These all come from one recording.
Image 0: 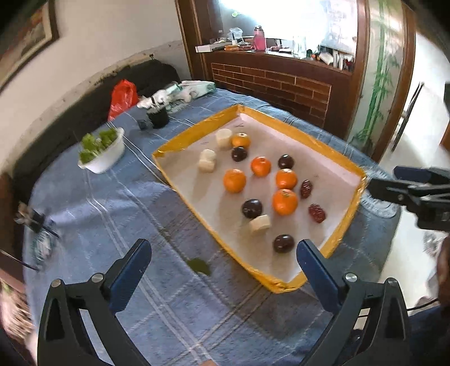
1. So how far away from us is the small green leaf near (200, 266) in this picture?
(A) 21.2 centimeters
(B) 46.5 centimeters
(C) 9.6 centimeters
A
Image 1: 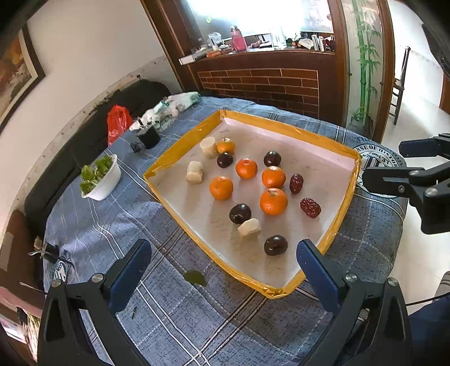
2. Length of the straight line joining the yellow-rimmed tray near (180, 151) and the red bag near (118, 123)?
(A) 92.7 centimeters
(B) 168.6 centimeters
A
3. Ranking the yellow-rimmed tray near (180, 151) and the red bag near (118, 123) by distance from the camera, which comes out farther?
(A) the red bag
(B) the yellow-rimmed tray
A
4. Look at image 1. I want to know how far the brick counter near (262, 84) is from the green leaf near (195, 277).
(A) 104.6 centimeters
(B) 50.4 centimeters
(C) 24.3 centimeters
A
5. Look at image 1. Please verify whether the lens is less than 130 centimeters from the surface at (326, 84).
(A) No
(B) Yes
B
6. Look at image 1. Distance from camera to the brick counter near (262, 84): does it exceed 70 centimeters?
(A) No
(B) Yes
B
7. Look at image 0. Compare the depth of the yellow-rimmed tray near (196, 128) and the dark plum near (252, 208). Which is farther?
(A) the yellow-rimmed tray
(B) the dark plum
A
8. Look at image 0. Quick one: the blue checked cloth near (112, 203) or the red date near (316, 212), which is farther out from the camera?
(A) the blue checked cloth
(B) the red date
A
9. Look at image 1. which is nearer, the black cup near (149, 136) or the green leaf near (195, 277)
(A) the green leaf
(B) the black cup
A
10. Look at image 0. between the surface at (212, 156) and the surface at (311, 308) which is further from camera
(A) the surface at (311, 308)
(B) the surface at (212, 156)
B
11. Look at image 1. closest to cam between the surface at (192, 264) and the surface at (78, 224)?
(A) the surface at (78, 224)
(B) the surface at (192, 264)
B
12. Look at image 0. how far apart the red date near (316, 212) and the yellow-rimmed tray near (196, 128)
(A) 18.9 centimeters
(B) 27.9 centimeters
B
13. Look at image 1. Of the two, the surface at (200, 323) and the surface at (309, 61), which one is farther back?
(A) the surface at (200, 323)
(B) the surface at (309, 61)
B
